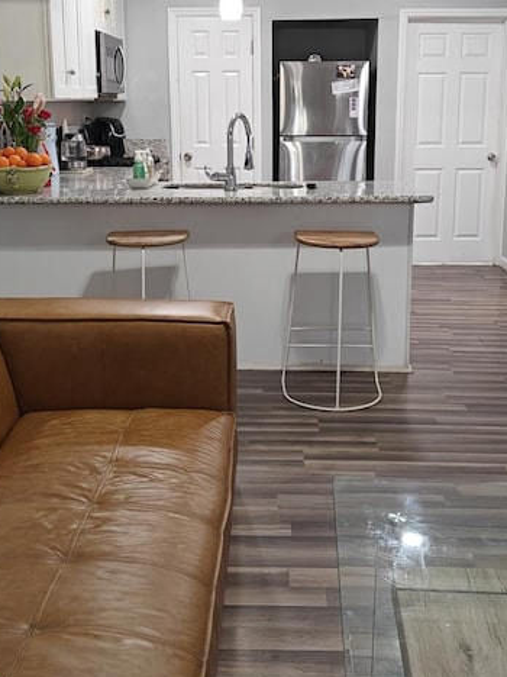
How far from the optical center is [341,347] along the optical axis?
4.22 metres

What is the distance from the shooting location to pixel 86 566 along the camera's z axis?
165 centimetres

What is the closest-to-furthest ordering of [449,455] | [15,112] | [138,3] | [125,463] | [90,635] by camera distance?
[90,635]
[125,463]
[449,455]
[15,112]
[138,3]

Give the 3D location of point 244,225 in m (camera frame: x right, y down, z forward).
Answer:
(-0.05, -0.58, 4.10)

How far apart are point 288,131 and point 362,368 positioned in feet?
9.71

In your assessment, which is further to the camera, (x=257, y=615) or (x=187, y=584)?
(x=257, y=615)

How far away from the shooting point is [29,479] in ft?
6.56

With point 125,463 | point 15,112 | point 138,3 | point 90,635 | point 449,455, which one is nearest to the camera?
point 90,635

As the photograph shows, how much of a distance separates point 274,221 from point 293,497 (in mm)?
1642

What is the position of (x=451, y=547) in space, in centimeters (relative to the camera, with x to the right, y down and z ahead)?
(49, 51, 206)

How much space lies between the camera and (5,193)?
3.96 m

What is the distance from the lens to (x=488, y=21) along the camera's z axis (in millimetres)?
6333

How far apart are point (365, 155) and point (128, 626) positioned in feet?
18.5

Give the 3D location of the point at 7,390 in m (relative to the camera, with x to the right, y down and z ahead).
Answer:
(-0.73, 0.15, 2.41)

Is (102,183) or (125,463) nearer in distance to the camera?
(125,463)

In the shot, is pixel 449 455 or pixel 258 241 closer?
pixel 449 455

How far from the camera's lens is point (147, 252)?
13.7ft

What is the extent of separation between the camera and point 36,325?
7.97ft

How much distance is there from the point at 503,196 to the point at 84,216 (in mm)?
3941

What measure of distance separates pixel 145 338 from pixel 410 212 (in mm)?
2028

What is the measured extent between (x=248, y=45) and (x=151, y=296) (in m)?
3.11

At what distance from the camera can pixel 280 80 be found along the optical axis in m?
6.46

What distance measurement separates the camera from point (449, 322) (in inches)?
203
